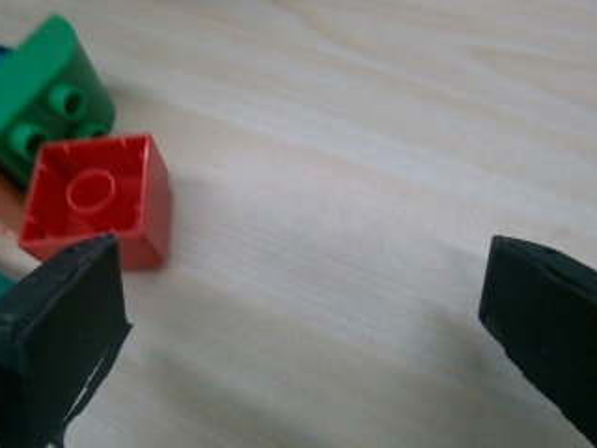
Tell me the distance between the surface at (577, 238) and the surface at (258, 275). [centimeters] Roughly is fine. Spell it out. Nine centimetres
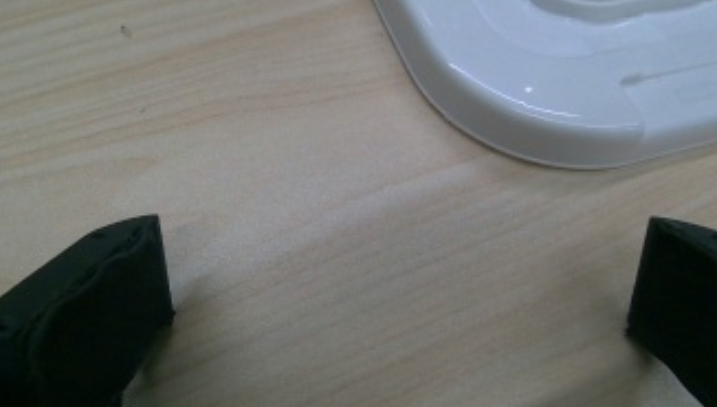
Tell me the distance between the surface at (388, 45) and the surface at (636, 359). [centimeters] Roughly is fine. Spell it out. Ten centimetres
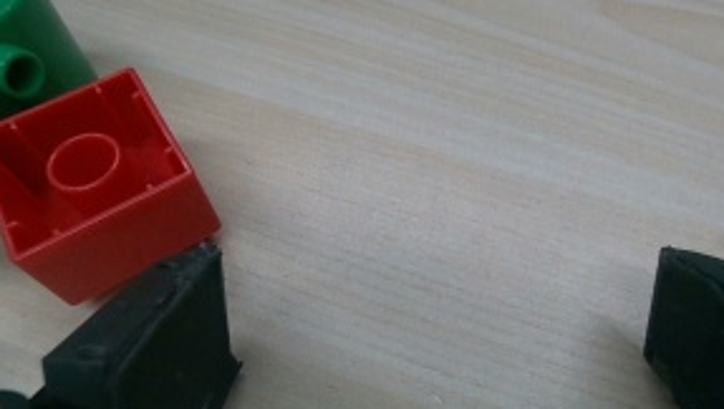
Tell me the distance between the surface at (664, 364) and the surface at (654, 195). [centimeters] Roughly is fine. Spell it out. Four centimetres
